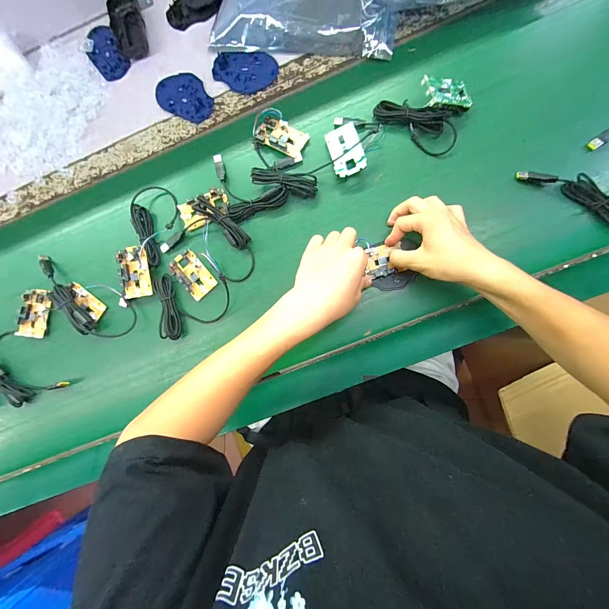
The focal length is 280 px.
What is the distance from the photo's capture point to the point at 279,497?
0.868 feet

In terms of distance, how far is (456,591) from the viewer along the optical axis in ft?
0.520

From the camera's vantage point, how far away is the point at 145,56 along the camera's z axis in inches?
19.69

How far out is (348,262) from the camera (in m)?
0.324

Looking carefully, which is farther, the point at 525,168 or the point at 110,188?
the point at 110,188

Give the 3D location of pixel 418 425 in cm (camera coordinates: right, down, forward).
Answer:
(13.2, 13.9, 32.4)

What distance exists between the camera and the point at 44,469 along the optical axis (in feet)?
1.543

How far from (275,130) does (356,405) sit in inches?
18.09

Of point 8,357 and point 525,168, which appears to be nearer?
point 525,168

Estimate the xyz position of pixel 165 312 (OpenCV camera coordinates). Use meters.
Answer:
(-0.216, 0.013, 0.437)

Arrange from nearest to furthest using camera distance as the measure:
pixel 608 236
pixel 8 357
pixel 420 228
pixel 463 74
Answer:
pixel 420 228
pixel 608 236
pixel 463 74
pixel 8 357

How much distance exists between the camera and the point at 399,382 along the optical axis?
50.0cm

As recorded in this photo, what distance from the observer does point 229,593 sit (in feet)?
0.636

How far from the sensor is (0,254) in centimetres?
50.8

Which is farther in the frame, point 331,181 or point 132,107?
point 132,107

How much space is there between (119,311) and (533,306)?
565 millimetres

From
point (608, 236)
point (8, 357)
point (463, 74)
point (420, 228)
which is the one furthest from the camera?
point (8, 357)

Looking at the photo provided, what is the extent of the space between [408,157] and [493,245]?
7.15 inches

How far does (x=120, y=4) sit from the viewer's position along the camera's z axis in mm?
495

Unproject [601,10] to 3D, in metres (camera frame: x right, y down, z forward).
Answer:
(0.491, -0.485, 0.463)

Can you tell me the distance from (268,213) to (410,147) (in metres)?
0.239

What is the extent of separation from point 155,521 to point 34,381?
41.4 cm

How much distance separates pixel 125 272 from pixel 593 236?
2.256 feet
